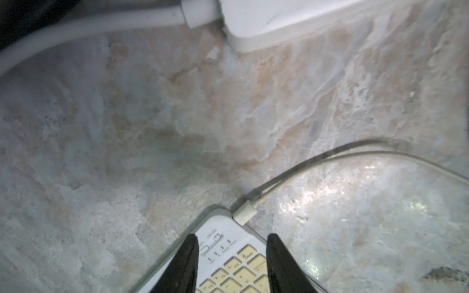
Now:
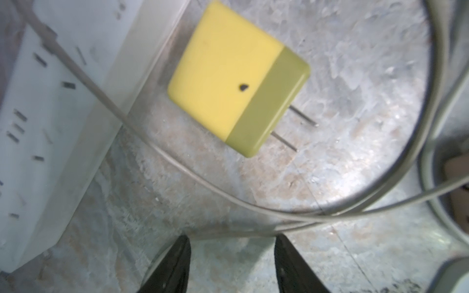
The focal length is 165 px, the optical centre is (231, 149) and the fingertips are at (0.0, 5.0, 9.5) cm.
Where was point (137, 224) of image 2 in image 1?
[364, 103]
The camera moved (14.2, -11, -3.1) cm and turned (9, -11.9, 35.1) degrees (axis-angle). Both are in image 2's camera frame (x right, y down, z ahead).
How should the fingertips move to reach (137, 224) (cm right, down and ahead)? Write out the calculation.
Same point in image 1: (364, 103)
Lens distortion: small
Corrected for the turn = (364, 103) rotated by (-9, 11.9, -35.1) degrees = (364, 38)
Shift in x = 364 - 137 = 227 px
Pixels from centre = 364 - 231 = 133 px
Depth = (focal length * move right - pixels from centre * move ahead) / shift = (165 * 14.2 - 133 * (-3.1)) / 227 = (2343 - (-412.3)) / 227 = 2755.3 / 227 = 12.1 cm
Right of the camera ≈ -6.9 cm
Down from the camera ≈ 5.1 cm
Offset = (right, down, depth) - fingertips = (-6.9, 5.1, 12.1) - (0.0, 5.0, 9.5) = (-6.9, 0.1, 2.6) cm
Between the fingers? no
